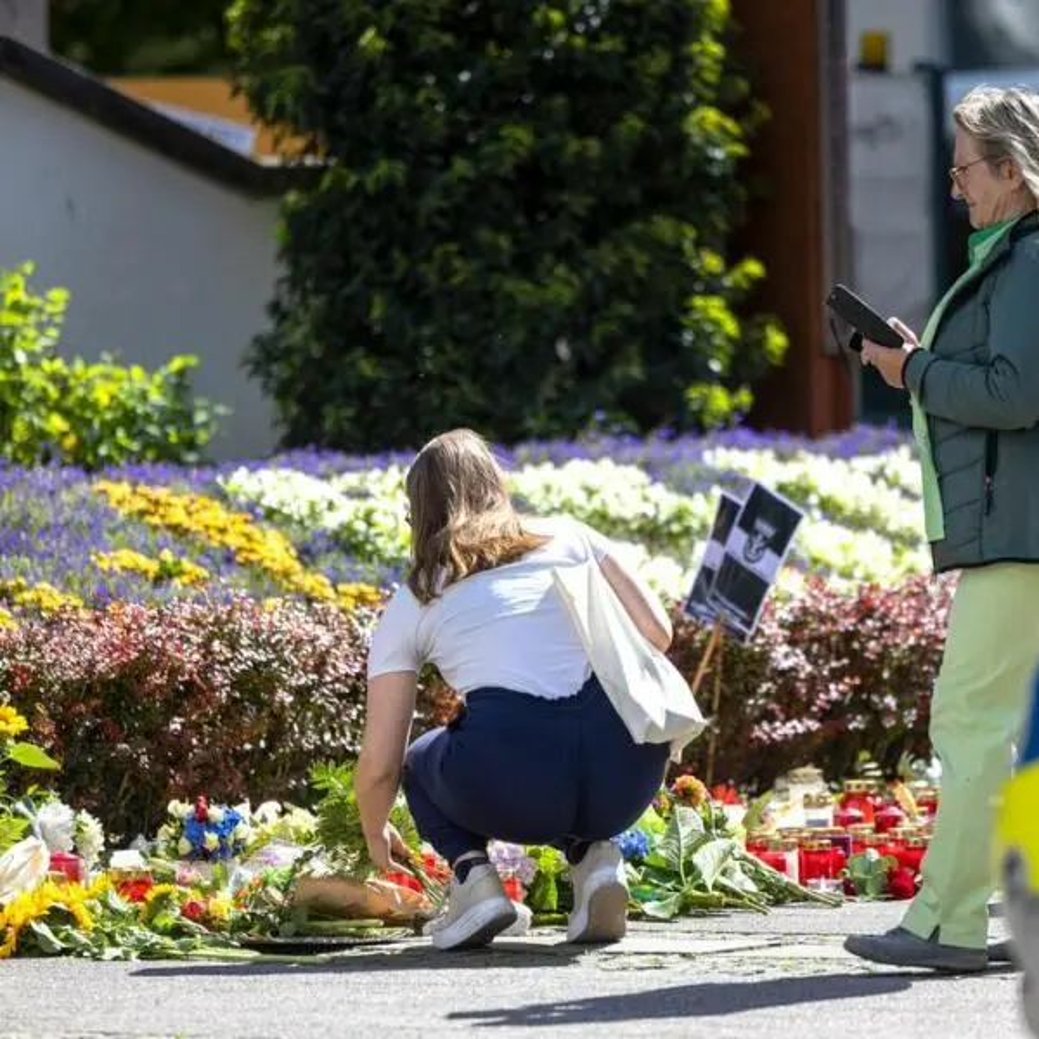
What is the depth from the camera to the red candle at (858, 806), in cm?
1918.7
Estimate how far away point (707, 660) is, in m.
18.445
